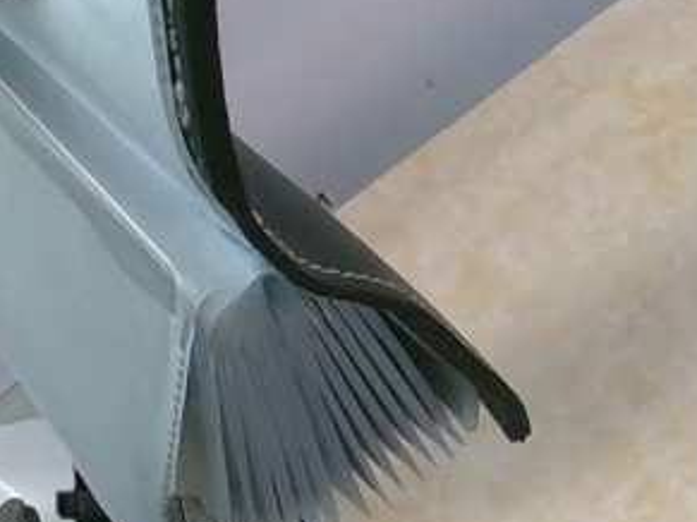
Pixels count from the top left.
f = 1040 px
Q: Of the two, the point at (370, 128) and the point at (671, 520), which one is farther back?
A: The point at (370, 128).
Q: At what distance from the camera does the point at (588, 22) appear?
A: 77cm.
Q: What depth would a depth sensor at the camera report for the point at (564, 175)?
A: 64cm.
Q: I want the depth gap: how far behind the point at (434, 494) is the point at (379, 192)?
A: 18cm.
